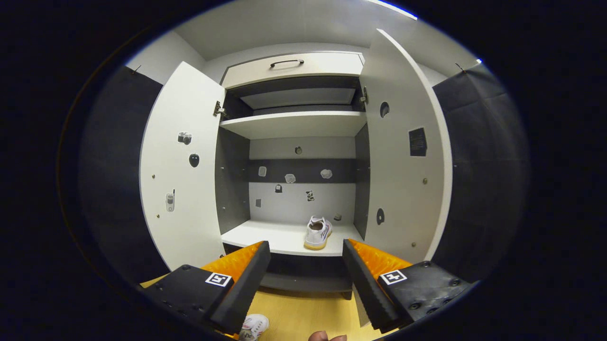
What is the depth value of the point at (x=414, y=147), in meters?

0.166 m

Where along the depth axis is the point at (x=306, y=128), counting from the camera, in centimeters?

53.3 cm

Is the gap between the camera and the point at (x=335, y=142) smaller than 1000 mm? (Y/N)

Y

